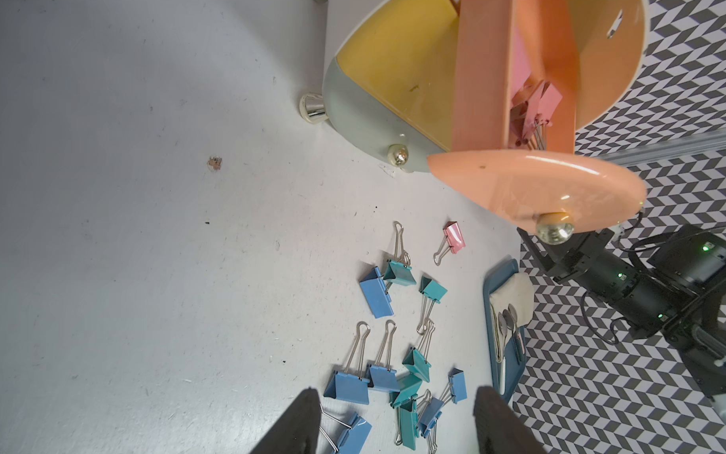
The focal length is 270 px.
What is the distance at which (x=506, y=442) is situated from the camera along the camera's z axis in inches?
2.27

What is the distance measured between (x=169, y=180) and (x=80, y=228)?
0.053 metres

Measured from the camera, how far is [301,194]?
0.274 meters

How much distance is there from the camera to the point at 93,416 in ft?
0.543

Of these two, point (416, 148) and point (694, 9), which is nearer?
point (416, 148)

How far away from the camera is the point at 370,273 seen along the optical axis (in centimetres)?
32.6

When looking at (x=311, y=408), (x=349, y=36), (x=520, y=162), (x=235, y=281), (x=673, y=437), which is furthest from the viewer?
(x=673, y=437)

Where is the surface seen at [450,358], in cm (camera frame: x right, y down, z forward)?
(15.9, 22.0, 45.5)

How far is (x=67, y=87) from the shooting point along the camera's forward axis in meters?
0.173

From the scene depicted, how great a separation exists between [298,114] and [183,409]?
251 millimetres

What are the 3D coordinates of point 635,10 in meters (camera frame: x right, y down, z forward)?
(0.164, -0.123, 0.154)

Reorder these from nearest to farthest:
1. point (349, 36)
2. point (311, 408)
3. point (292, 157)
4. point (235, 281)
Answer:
point (311, 408)
point (349, 36)
point (235, 281)
point (292, 157)

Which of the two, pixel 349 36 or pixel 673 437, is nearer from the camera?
pixel 349 36

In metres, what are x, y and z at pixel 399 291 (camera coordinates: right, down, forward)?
(0.053, 0.086, 0.367)

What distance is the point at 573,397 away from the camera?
2.102ft

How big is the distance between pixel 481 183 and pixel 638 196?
0.275 ft

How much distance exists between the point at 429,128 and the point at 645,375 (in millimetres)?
808

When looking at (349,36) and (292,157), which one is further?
(292,157)

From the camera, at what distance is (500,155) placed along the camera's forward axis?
0.360 feet

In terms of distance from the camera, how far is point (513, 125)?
7.02 inches

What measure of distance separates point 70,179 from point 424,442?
47.5cm

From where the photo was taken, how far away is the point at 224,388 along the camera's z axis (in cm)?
21.2

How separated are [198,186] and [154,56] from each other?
85mm
